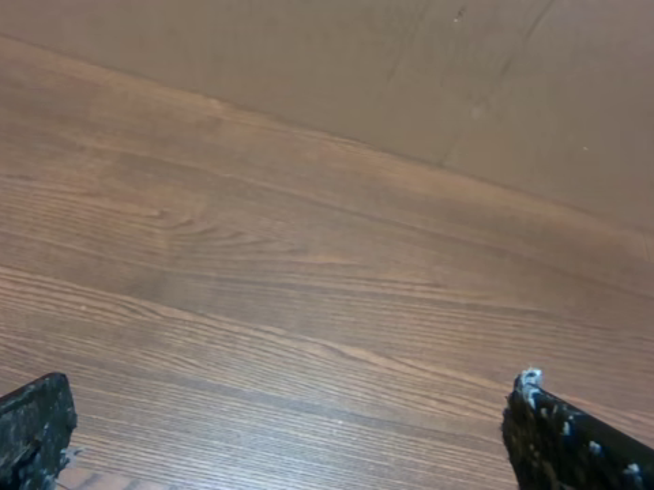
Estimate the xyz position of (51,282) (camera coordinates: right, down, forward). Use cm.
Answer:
(-27.3, 3.7, 41.7)

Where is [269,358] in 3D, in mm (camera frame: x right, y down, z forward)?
(-60, 116, 447)

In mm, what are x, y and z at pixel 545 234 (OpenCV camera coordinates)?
(352, -17, 741)

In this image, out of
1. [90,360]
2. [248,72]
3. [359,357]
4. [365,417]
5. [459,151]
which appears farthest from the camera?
[459,151]

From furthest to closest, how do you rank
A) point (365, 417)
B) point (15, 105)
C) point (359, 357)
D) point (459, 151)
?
1. point (459, 151)
2. point (15, 105)
3. point (359, 357)
4. point (365, 417)

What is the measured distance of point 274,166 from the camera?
0.630 metres

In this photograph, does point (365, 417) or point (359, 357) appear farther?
point (359, 357)

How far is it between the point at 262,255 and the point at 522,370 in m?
0.343

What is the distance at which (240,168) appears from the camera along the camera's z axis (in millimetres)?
606

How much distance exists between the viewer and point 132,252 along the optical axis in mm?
468

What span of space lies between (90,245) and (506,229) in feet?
1.950

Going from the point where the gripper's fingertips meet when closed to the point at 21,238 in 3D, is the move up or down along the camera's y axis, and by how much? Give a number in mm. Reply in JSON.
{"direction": "up", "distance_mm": 40}

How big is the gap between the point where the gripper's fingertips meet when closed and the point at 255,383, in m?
0.352

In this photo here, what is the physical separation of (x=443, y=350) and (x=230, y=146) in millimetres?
393

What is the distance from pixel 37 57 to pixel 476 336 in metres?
0.719

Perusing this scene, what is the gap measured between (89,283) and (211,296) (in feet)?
0.405

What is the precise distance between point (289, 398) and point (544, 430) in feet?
1.217

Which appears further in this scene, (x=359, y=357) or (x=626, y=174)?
(x=626, y=174)

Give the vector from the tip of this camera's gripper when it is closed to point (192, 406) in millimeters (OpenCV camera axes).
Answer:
(-114, 113, 298)

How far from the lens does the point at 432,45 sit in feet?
2.030

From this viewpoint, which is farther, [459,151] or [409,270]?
[459,151]

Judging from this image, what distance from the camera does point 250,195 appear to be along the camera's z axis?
0.580 metres

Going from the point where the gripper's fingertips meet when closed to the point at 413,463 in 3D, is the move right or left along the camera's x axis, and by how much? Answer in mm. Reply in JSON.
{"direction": "right", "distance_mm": 90}

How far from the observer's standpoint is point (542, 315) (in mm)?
621

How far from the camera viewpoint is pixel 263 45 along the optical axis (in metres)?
0.624

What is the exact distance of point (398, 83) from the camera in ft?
2.172

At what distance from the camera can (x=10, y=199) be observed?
457mm
